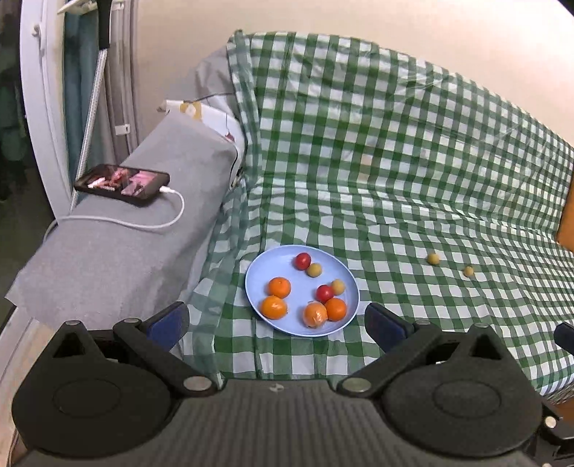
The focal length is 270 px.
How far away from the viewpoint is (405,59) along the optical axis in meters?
0.598

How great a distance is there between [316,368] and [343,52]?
2.400 feet

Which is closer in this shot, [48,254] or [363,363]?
[48,254]

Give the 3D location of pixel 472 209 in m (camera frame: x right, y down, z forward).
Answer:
(0.635, -0.086, 0.766)

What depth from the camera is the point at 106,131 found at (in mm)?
686

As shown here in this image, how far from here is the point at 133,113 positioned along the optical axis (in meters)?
0.825

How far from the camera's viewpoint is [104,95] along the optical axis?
616 millimetres

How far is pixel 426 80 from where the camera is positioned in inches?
24.05

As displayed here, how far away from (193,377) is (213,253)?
425mm

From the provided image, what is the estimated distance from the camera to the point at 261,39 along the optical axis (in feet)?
1.952

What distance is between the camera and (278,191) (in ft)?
2.248

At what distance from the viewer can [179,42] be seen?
2.355ft

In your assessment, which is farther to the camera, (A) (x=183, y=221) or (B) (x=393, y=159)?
(B) (x=393, y=159)

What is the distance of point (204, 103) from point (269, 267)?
0.467 meters

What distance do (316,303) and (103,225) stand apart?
32.2 centimetres

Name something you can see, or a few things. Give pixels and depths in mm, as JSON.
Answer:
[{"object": "grey sofa armrest", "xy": [140, 214], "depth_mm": 317}, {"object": "phone", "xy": [122, 185], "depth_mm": 333}, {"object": "light blue plate", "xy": [257, 283], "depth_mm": 440}]

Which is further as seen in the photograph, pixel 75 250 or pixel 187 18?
pixel 187 18

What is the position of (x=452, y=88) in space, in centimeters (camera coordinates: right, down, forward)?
(49.5, -43.3, 61.2)
